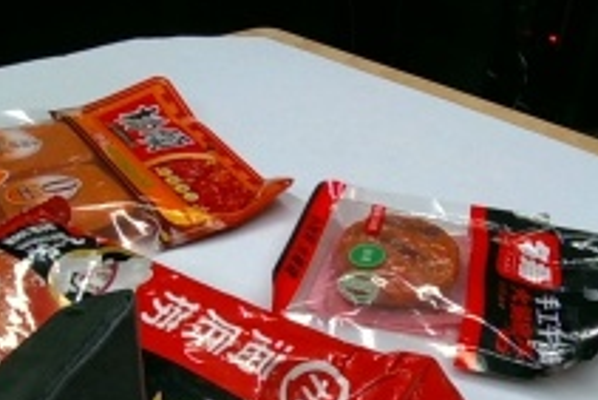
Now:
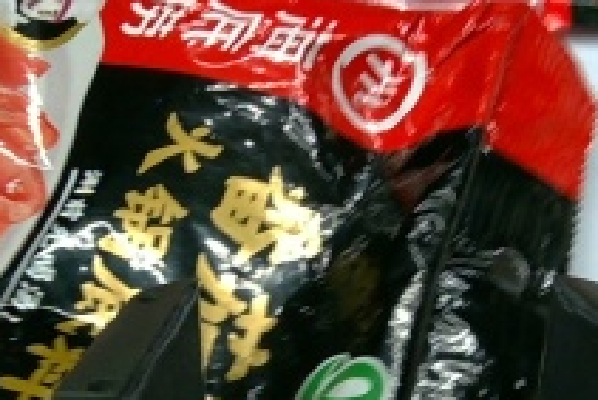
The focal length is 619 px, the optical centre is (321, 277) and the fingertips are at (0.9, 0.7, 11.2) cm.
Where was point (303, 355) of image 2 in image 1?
out of view
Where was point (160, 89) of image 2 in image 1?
[155, 371]
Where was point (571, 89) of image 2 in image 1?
out of view
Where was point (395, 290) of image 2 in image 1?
out of view
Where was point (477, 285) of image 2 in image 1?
out of view
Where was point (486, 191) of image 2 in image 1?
out of view
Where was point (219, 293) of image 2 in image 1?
out of view
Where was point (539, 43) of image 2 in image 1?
[434, 392]
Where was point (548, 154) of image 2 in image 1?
out of view
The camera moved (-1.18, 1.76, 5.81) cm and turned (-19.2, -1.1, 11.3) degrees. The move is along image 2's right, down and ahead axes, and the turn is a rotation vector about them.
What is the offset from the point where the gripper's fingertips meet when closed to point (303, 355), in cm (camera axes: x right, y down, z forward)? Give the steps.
Same point in image 1: out of view, so can't triangulate
Depth by eye ~ 12.4 cm
Right of the camera = (x - centre x) * depth / focal length = (303 - 321) * 12.4 / 619 = -0.4 cm
Down from the camera = (y - centre y) * depth / focal length = (355 - 277) * 12.4 / 619 = 1.6 cm
From the fingertips = (right, down, depth) - fingertips = (-0.4, 1.6, 12.4) - (0.9, 0.7, 11.2) = (-1.3, 0.9, 1.2) cm
Is that point where the fingertips would close? maybe
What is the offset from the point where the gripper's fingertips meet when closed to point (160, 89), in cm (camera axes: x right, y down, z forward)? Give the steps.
Same point in image 1: (155, 371)
Lens distortion: small
With the camera's turn undone = (155, 371) rotated by (19.2, 1.1, -11.3) degrees = (169, 193)
Disparity in y = 193 - 89 = 104 px
Pixels from centre = 193 - 277 = -84 px
Depth = (focal length * move down - pixels from centre * move ahead) / disparity = (619 * 1.76 - (-84) * 5.81) / 104 = (1089.44 - (-488.04)) / 104 = 1577.48 / 104 = 15.2 cm
Right of the camera = (x - centre x) * depth / focal length = (160 - 321) * 15.2 / 619 = -4.0 cm
Down from the camera = (y - centre y) * depth / focal length = (89 - 277) * 15.2 / 619 = -4.6 cm
From the fingertips = (right, down, depth) - fingertips = (-4.0, -4.6, 15.2) - (0.9, 0.7, 11.2) = (-4.9, -5.3, 4.0) cm
Is that point where the fingertips would close? no
